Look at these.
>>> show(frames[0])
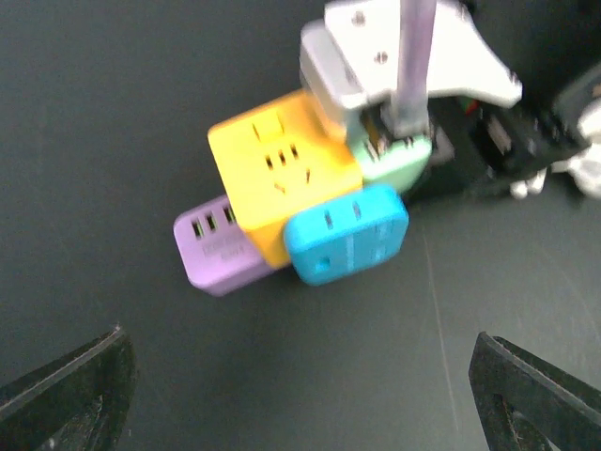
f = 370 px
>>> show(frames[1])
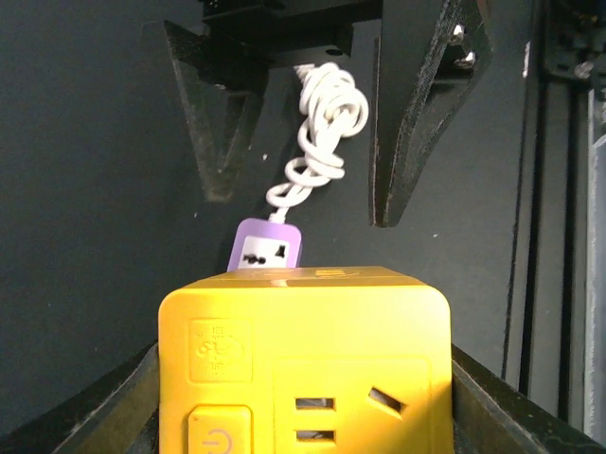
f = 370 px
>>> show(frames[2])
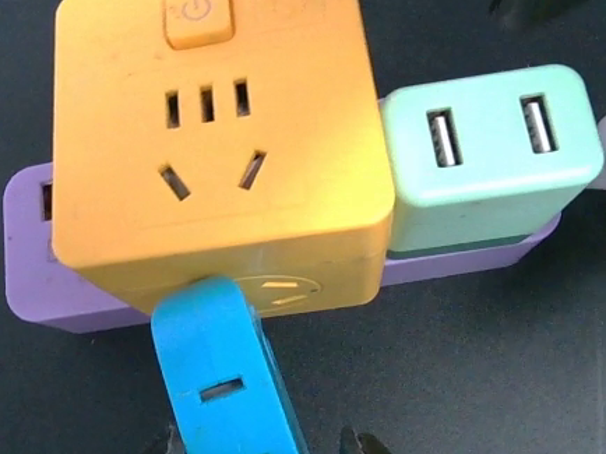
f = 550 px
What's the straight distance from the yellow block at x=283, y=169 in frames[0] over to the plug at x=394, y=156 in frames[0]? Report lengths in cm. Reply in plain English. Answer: distance from the yellow block at x=283, y=169 in frames[0] to the plug at x=394, y=156 in frames[0] is roughly 5.0 centimetres
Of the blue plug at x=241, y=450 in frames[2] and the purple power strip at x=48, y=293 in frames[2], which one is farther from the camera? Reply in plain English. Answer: Of the pair the purple power strip at x=48, y=293 in frames[2] and the blue plug at x=241, y=450 in frames[2], the one farther out is the purple power strip.
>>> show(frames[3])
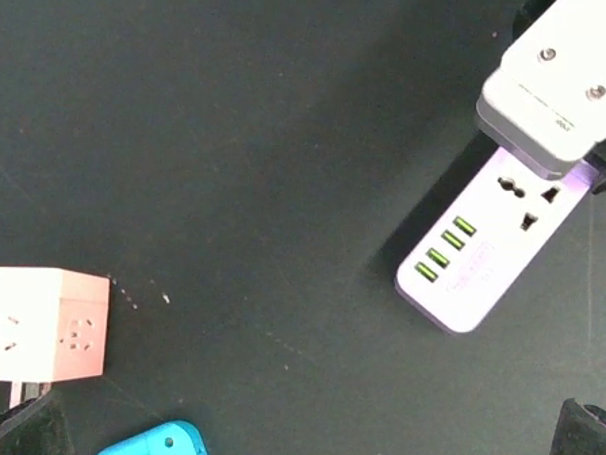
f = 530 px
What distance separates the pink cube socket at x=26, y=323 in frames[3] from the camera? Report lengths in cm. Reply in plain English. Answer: Looking through the camera, the pink cube socket at x=26, y=323 in frames[3] is about 27.0 centimetres away.
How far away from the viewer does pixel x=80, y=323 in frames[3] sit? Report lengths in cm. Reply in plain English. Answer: The range from the camera to pixel x=80, y=323 in frames[3] is 29.4 centimetres.
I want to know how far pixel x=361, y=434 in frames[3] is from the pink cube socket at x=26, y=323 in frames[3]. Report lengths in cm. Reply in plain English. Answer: As the crow flies, pixel x=361, y=434 in frames[3] to the pink cube socket at x=26, y=323 in frames[3] is 18.8 centimetres.
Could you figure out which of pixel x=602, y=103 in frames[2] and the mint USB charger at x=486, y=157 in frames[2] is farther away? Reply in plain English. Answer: Between pixel x=602, y=103 in frames[2] and the mint USB charger at x=486, y=157 in frames[2], the greater distance from the camera belongs to pixel x=602, y=103 in frames[2].
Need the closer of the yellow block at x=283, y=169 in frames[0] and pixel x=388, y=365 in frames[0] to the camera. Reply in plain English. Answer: Looking at the yellow block at x=283, y=169 in frames[0] and pixel x=388, y=365 in frames[0], what sits nearer the lens is the yellow block at x=283, y=169 in frames[0].
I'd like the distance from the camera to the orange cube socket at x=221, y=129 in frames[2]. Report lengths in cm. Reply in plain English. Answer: The distance between the lens and the orange cube socket at x=221, y=129 in frames[2] is 9.9 centimetres.
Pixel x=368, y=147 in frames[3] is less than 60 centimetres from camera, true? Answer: yes
